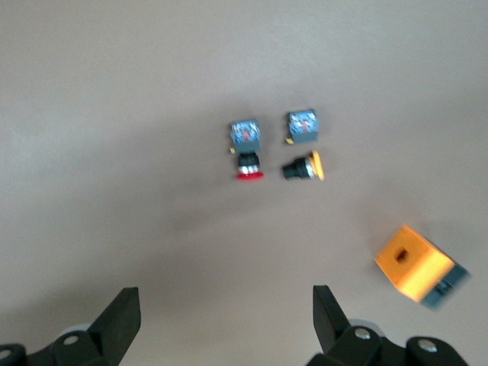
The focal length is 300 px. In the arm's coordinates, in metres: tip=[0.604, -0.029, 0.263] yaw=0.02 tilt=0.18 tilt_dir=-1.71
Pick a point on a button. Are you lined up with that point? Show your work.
Button: pixel (248, 169)
Going straight down, the gripper lands at: (240, 176)
Offset right in the picture ≈ 0.010 m
Offset up in the picture ≈ 0.012 m
Picture right, in the arm's axes = (cos(yaw), sin(yaw)) = (cos(0.02), sin(0.02)) = (1.000, 0.020)
Picture up, in the arm's axes = (-sin(yaw), cos(yaw)) = (-0.020, 1.000)
Move = offset right * picture right + offset up * picture up = 0.010 * (1.000, 0.020) + 0.012 * (-0.020, 1.000) = (0.010, 0.012) m
Goal = tip + move = (0.604, -0.029) + (0.010, 0.012) = (0.614, -0.017) m
Distance to move = sqrt(0.010^2 + 0.012^2) = 0.016 m
Lined up (within 0.02 m)? 0.016 < 0.02, so yes
